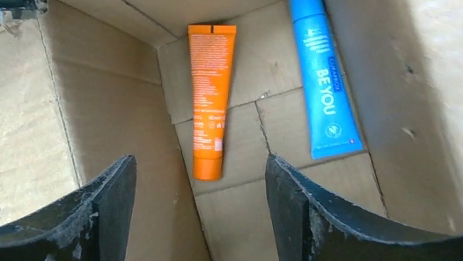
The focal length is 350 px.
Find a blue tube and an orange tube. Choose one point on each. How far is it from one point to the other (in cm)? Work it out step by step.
Blue tube: pixel (333, 129), depth ~ 29.9 cm
Orange tube: pixel (211, 41), depth ~ 31.4 cm
Gap across the image ~ 13.2 cm
Depth gap = 31.4 - 29.9 = 1.5 cm
Straight-line distance = sqrt(gap across the image**2 + depth gap**2) = sqrt(13.2**2 + 1.5**2) = 13.3 cm
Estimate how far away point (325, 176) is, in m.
0.315
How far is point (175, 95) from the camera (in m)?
0.339
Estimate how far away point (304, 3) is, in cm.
29.7
